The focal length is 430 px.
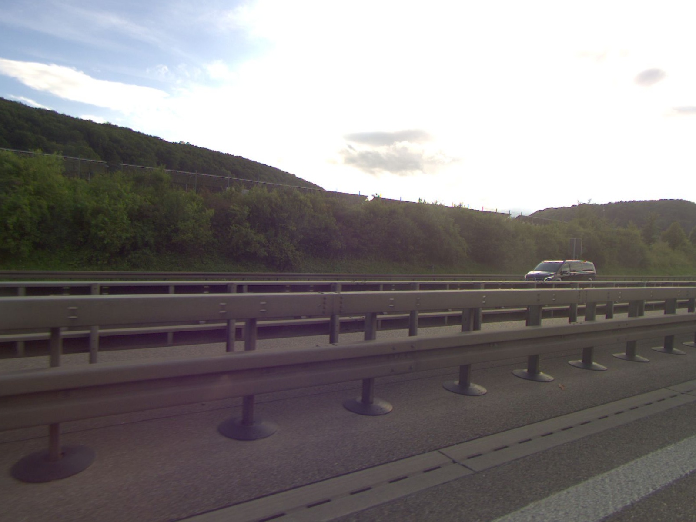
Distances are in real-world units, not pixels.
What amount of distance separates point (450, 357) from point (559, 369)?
255 cm

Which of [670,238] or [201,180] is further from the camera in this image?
[670,238]

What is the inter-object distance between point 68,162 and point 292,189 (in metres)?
15.5

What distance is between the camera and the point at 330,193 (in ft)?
135

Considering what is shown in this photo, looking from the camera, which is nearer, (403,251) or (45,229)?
(45,229)

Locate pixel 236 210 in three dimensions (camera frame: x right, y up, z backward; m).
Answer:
(-7.03, 3.09, -26.75)

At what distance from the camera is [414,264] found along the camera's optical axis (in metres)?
34.6

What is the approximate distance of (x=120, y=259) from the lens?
22.7 m

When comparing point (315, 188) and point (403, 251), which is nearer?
point (403, 251)

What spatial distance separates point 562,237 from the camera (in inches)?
1886

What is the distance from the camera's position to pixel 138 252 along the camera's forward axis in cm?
2292

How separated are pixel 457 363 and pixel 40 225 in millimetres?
24091

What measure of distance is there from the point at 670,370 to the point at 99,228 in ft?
75.2

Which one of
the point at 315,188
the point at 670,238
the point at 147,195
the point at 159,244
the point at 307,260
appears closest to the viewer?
the point at 159,244

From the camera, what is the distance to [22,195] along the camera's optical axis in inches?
795

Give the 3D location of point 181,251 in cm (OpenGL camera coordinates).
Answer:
(-1012, 58, -2550)

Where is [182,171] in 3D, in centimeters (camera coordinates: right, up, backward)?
(-1284, 667, -3261)

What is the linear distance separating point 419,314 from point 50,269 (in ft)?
58.9

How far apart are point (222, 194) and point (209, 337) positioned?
2724 centimetres

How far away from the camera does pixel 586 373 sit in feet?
19.3

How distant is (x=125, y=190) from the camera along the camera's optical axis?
77.7 ft

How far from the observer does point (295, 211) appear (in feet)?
95.9

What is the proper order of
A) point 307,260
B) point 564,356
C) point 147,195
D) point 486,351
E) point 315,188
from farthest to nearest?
1. point 315,188
2. point 307,260
3. point 147,195
4. point 564,356
5. point 486,351
